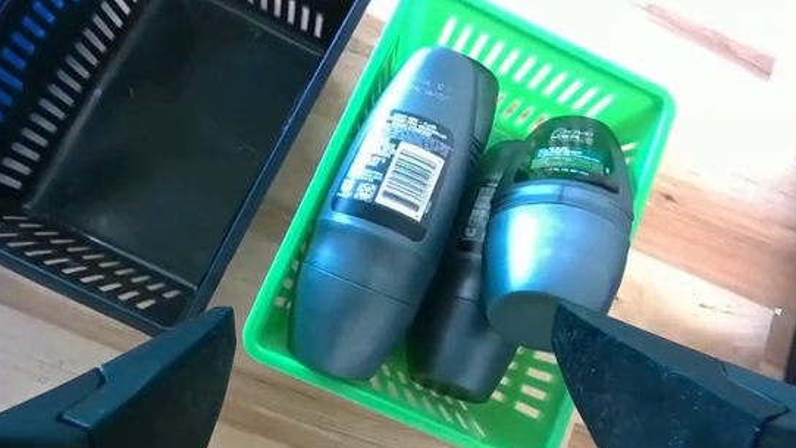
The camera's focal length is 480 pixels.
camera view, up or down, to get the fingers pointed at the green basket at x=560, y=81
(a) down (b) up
b
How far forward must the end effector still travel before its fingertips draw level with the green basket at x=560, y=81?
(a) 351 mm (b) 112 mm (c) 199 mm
b
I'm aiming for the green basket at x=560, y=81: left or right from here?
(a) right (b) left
a
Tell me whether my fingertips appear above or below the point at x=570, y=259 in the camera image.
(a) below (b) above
a
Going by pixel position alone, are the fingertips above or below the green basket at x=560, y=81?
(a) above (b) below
b
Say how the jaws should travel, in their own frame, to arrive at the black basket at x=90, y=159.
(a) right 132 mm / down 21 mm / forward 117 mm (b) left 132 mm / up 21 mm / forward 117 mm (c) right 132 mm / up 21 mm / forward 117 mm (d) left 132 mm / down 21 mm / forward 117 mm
b
